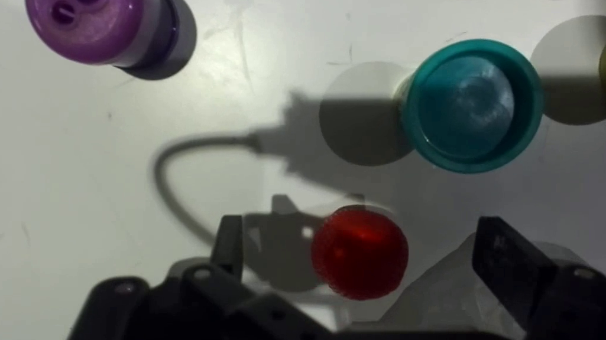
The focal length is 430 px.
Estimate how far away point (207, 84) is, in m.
0.219
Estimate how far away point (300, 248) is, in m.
0.231
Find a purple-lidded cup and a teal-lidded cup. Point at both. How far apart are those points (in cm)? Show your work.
Purple-lidded cup: pixel (101, 16), depth: about 16.0 cm
Teal-lidded cup: pixel (472, 101), depth: about 16.9 cm
Difference across the image: about 14.4 cm
Depth difference = 16.9 - 16.0 = 0.9 cm
Total distance = sqrt(difference across the image^2 + depth difference^2) = sqrt(14.4^2 + 0.9^2) = 14.4 cm
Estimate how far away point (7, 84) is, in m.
0.223
